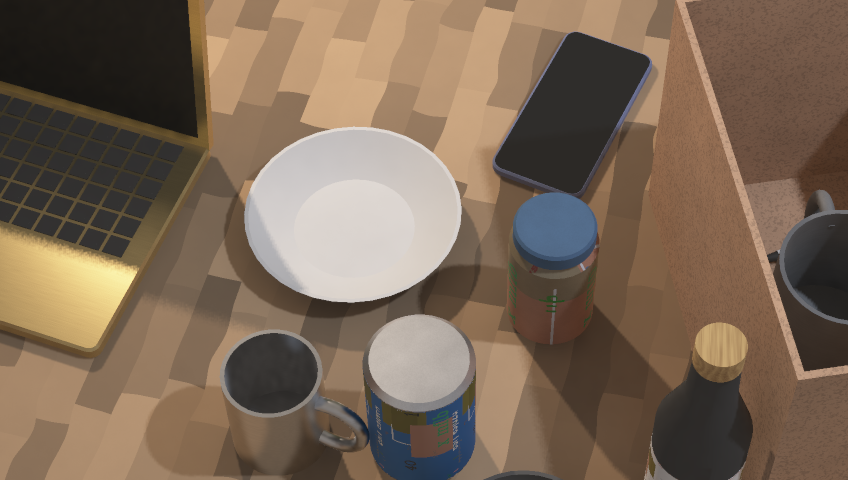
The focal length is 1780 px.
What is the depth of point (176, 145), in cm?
138.9
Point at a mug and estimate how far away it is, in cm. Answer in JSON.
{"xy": [817, 283], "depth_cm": 122.3}
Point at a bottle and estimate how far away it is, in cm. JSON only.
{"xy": [704, 414], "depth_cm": 105.4}
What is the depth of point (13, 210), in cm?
135.6
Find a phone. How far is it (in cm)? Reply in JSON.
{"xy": [572, 115], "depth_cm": 140.5}
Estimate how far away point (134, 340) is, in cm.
130.2
